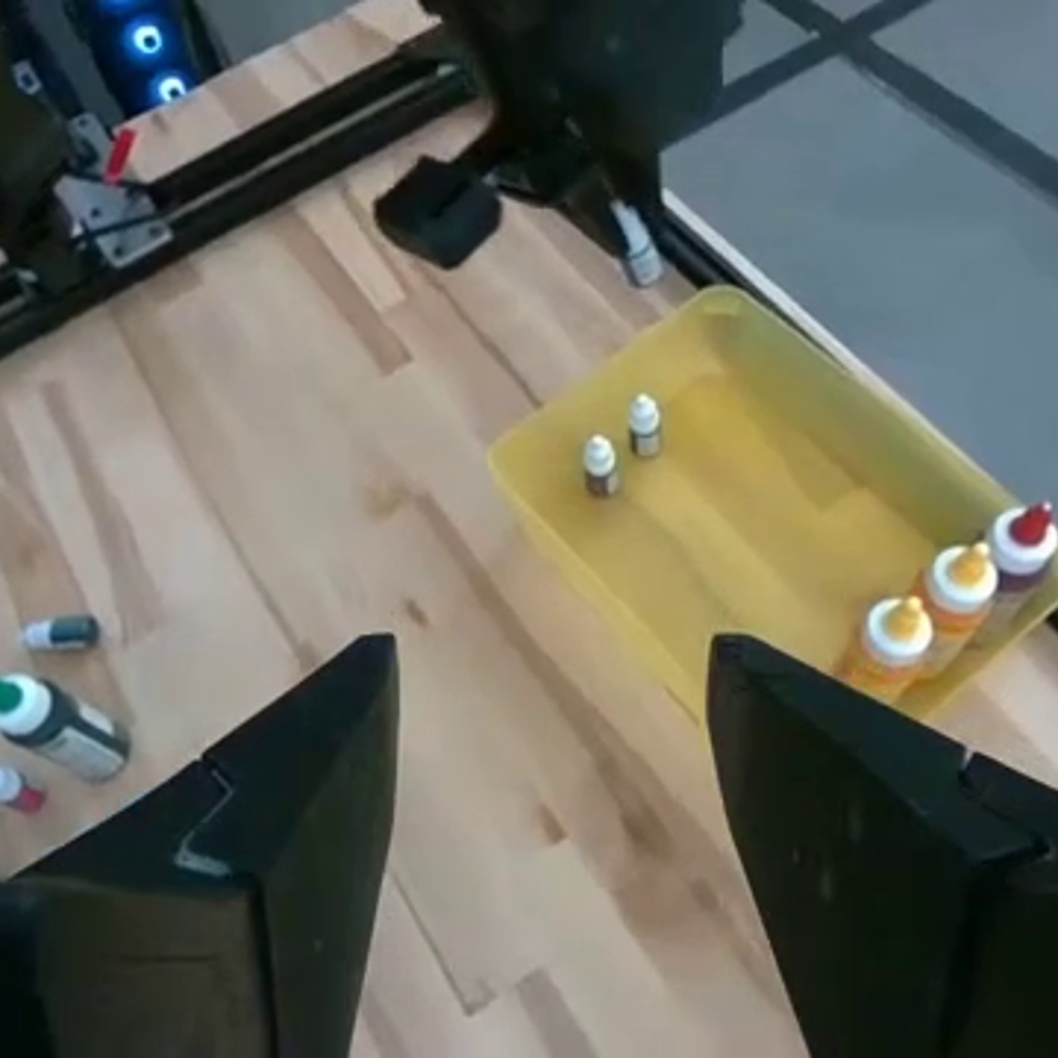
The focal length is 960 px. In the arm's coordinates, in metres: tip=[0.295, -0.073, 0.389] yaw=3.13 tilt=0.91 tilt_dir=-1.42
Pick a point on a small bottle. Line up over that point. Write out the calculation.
Small bottle: pixel (39, 718)
Spot straight below the gripper: (679, 985)
Error right in the picture ≈ -0.299 m
Error up in the picture ≈ 0.115 m
Picture right, in the arm's axes = (cos(yaw), sin(yaw)) = (cos(3.13), sin(3.13)) = (-1.000, 0.012)
Picture up, in the arm's axes = (-sin(yaw), cos(yaw)) = (-0.012, -1.000)
Move = error right × picture right + error up × picture up = -0.299 × (-1.000, 0.012) + 0.115 × (-0.012, -1.000) = (0.298, -0.119) m
Goal = tip + move = (0.295, -0.073) + (0.298, -0.119) = (0.593, -0.192) m
Length of the move = √(0.298² + (-0.119)²) = 0.321 m
Already lined up (within 0.02 m)? 0.321 ≥ 0.02, so no
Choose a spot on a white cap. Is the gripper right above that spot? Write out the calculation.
White cap: pixel (601, 456)
Spot straight below the gripper: (679, 985)
Error right in the picture ≈ -0.017 m
Error up in the picture ≈ 0.272 m
Picture right, in the arm's axes = (cos(yaw), sin(yaw)) = (cos(3.13), sin(3.13)) = (-1.000, 0.012)
Picture up, in the arm's axes = (-sin(yaw), cos(yaw)) = (-0.012, -1.000)
Move = error right × picture right + error up × picture up = -0.017 × (-1.000, 0.012) + 0.272 × (-0.012, -1.000) = (0.014, -0.272) m
Goal = tip + move = (0.295, -0.073) + (0.014, -0.272) = (0.309, -0.345) m
Length of the move = √(0.014² + (-0.272)²) = 0.272 m
Lined up (within 0.02 m)? 0.272 ≥ 0.02, so no
